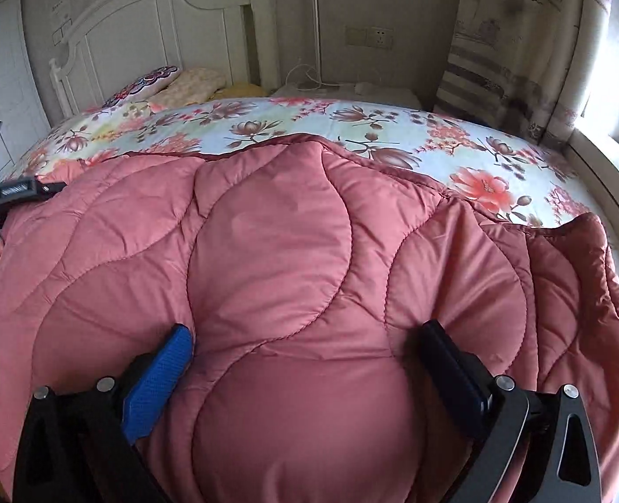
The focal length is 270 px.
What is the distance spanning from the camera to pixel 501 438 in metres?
0.041

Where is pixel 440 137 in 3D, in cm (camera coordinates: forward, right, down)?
(31.7, 18.1, -15.7)

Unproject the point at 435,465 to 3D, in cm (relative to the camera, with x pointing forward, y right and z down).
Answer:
(6.5, 4.5, 7.5)

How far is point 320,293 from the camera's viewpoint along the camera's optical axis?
11.5 cm

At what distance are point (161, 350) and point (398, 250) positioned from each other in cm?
11.6

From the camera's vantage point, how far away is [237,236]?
0.130m

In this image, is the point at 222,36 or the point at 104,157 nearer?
the point at 104,157

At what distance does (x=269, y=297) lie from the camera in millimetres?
112

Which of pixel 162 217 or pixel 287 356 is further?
pixel 162 217

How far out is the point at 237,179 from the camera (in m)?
0.153

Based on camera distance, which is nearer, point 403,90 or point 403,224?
point 403,224

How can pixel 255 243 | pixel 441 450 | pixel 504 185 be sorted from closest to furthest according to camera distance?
pixel 441 450 → pixel 255 243 → pixel 504 185

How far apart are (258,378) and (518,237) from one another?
0.173m

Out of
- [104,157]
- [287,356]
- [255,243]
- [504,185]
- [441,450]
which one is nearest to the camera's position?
[441,450]

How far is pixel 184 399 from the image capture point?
0.283ft

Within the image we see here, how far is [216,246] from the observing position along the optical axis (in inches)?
5.10

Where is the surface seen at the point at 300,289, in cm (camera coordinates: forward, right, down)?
(11.5, -0.4, 1.6)

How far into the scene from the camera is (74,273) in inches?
4.34

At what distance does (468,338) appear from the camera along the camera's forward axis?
4.08 inches

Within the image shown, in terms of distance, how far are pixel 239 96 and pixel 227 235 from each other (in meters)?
0.984

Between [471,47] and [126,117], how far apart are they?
92.2 centimetres

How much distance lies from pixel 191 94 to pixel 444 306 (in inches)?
42.13

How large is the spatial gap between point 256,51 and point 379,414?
122.7 centimetres
